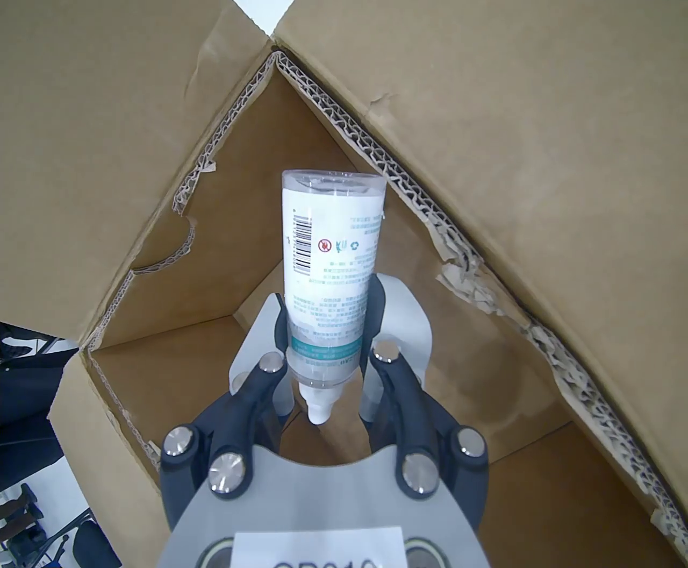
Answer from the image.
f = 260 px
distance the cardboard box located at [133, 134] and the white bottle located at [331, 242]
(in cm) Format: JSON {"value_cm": 10.8}
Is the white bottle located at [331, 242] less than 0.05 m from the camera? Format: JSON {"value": false}
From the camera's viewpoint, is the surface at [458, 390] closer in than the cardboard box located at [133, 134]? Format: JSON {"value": false}
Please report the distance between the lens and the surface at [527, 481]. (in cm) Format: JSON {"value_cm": 19.2}
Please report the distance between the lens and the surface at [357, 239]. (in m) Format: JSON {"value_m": 0.088}
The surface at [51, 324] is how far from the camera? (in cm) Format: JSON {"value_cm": 15.3}
